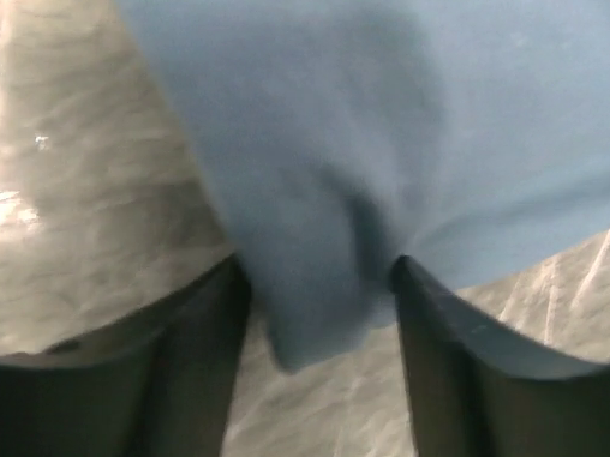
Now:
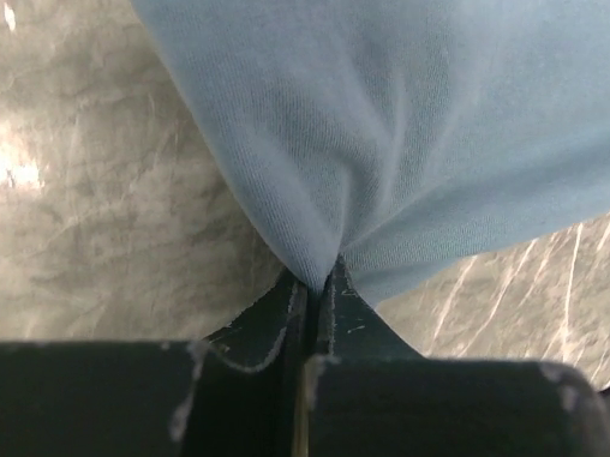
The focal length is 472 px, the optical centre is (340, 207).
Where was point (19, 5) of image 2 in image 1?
[48, 131]
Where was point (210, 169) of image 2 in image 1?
[209, 256]
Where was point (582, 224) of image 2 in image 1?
[555, 286]
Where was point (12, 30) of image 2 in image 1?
[41, 150]
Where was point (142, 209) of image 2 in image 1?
[147, 294]
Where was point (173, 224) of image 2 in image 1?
hidden
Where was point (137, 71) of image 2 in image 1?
[146, 177]
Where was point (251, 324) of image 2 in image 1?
on the gripper
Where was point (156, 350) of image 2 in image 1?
on the gripper
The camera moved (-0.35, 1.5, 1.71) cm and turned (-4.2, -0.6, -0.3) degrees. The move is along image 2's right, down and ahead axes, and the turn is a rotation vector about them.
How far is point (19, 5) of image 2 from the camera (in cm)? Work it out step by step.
Same point in image 1: (48, 131)
Lens distortion: small
Without the rotation = (48, 131) rotated by (4.2, 0.6, 0.3) degrees = (51, 94)
Shift in y = 94 - 5 = 89 px
Pixels from centre = 94 - 207 = -113 px
Depth = (focal length * move down - pixels from centre * move ahead) / shift = (472 * 1.5 - (-113) * 1.71) / 89 = (708 - (-193.23)) / 89 = 901.23 / 89 = 10.1 cm
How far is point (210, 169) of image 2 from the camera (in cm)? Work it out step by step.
Same point in image 1: (209, 256)
Lens distortion: small
Without the rotation = (209, 256) rotated by (4.2, 0.6, 0.3) degrees = (215, 220)
Shift in y = 220 - 169 = 51 px
Pixels from centre = 220 - 207 = 13 px
Depth = (focal length * move down - pixels from centre * move ahead) / shift = (472 * 1.5 - 13 * 1.71) / 51 = (708 - 22.23) / 51 = 685.77 / 51 = 13.4 cm
